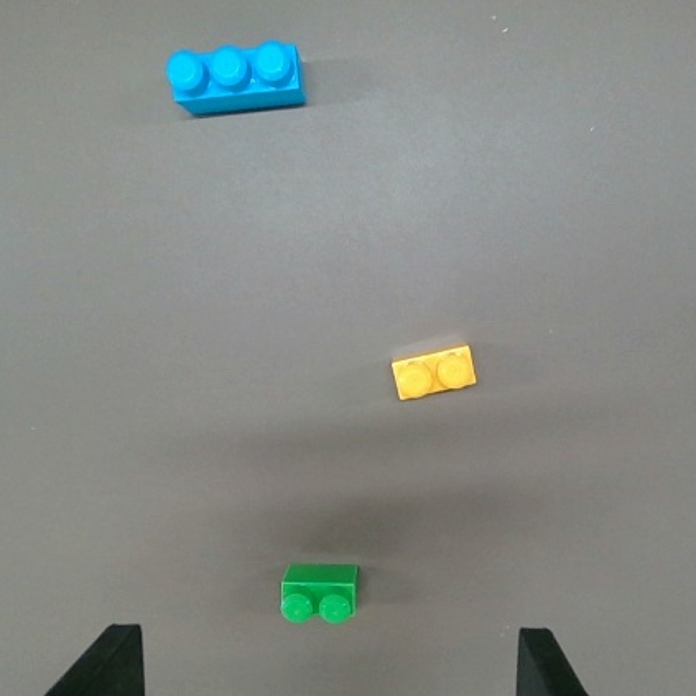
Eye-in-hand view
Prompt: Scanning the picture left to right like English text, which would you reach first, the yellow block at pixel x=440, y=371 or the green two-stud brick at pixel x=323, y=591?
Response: the green two-stud brick

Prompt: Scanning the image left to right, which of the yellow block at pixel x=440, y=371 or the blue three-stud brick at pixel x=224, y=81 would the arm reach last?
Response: the yellow block

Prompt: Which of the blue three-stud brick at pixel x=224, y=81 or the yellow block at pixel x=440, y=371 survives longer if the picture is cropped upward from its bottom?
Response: the blue three-stud brick

